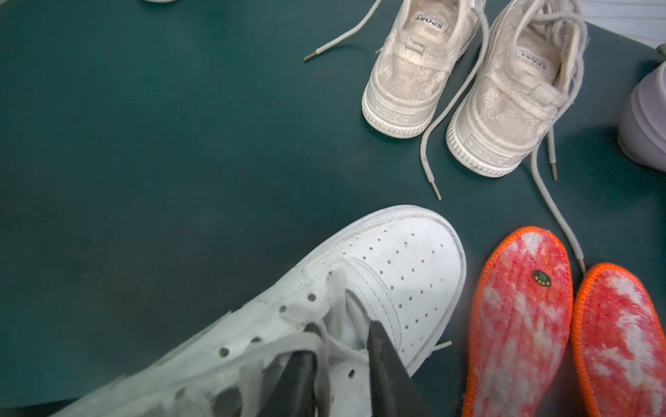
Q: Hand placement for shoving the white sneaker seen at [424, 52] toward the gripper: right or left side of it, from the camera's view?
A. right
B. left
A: A.
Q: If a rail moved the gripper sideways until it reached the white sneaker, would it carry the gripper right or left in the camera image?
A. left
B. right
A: B.
